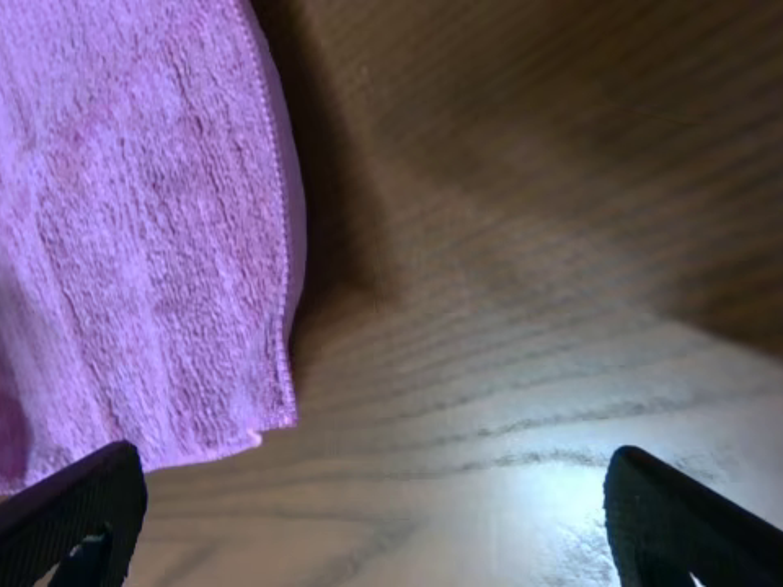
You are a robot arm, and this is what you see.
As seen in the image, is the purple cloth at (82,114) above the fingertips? Yes
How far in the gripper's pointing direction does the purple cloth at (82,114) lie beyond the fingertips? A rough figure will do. 16 centimeters
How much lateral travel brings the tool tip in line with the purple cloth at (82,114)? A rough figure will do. Left 12 centimeters
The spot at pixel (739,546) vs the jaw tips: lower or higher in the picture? Lower
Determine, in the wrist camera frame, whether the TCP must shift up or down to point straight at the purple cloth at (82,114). Up
